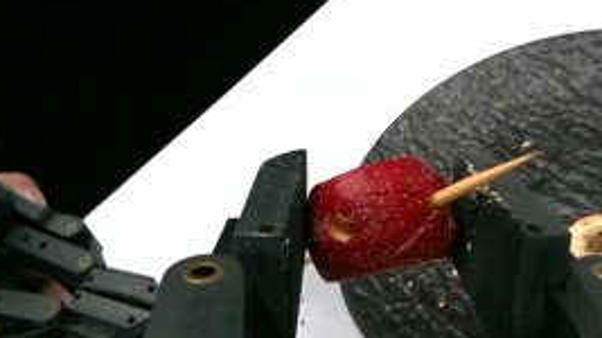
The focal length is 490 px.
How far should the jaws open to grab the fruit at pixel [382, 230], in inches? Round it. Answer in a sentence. For the fruit at pixel [382, 230], the width is 1in.
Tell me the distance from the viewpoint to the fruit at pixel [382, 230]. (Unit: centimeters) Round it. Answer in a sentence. The distance from the camera to the fruit at pixel [382, 230] is 9cm.
